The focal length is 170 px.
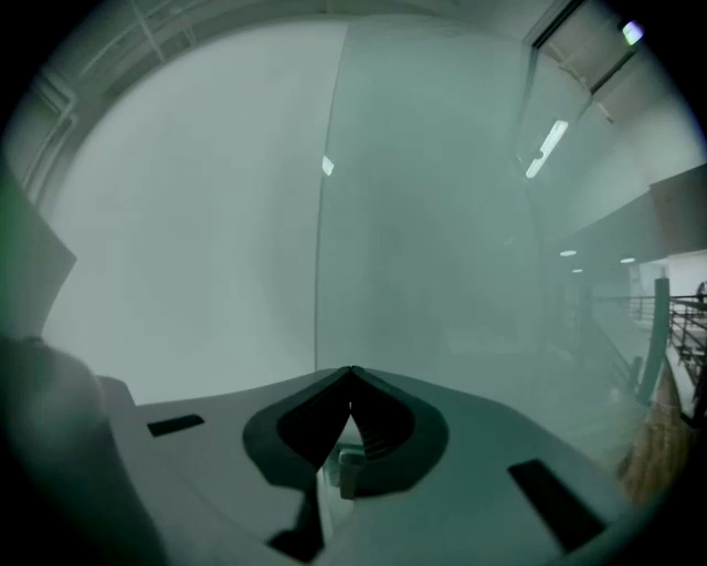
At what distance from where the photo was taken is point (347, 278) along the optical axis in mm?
272

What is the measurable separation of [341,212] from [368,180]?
7.2cm

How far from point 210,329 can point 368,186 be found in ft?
1.157

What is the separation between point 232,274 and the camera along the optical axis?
228 mm

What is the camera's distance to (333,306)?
11.01 inches

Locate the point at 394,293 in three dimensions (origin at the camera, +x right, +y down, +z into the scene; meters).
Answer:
(0.066, 0.014, 0.258)

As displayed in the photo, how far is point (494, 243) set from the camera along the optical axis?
23.0 centimetres

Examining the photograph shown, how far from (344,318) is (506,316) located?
0.288m

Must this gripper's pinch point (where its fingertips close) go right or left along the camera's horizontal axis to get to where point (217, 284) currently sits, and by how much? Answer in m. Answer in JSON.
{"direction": "left", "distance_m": 0.205}

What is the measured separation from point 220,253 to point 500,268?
18.00 inches

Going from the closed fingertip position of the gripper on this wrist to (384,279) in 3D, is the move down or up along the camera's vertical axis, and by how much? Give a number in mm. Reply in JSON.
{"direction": "up", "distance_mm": 62}

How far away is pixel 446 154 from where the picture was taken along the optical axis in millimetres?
234

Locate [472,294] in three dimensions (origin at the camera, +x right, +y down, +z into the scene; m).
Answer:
(0.190, 0.016, 0.234)

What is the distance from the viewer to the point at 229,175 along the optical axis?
21.0 centimetres

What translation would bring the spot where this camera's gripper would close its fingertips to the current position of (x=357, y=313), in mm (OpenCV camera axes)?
(14, -6, 165)

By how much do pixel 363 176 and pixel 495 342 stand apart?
36.5 cm

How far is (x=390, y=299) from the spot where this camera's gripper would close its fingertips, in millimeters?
170

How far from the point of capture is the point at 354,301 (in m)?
0.272

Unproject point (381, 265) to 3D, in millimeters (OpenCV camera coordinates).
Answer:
(45, -30, 260)

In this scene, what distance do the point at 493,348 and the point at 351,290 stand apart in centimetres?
26.9

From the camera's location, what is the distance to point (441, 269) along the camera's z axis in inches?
9.49

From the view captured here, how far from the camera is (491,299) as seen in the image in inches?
9.14
